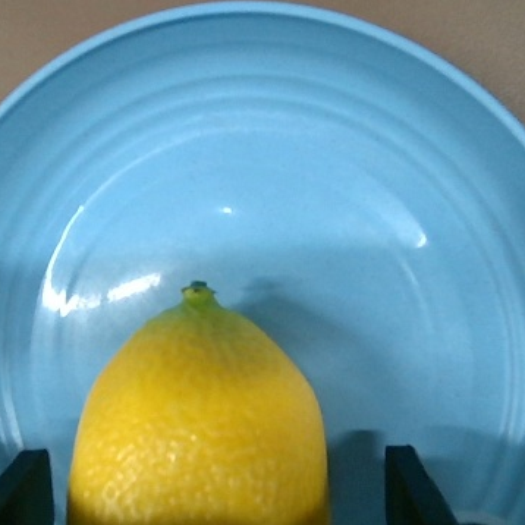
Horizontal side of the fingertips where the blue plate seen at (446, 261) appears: right
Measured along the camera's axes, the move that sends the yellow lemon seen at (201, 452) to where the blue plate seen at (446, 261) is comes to 6 cm right, 4 cm up and 4 cm forward.
